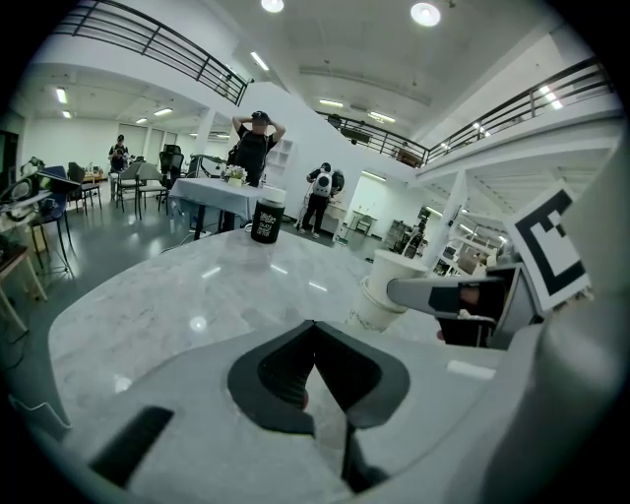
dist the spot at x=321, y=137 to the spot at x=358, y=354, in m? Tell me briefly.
A string stretched from the spot at x=321, y=137 to the spot at x=358, y=354 would measure 4.000 m.
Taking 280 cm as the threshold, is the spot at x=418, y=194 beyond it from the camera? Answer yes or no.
yes
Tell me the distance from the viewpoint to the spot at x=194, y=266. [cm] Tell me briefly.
Relative to the camera, the spot at x=194, y=266 sits at a depth of 23.2 cm.
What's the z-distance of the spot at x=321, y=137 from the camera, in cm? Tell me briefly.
From where the picture was taken, the spot at x=321, y=137 is about 304.1 cm away.
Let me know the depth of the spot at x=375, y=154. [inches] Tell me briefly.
The spot at x=375, y=154 sits 159.0 in from the camera.
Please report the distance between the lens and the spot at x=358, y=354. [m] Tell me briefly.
Looking through the camera, the spot at x=358, y=354 is about 0.061 m away.
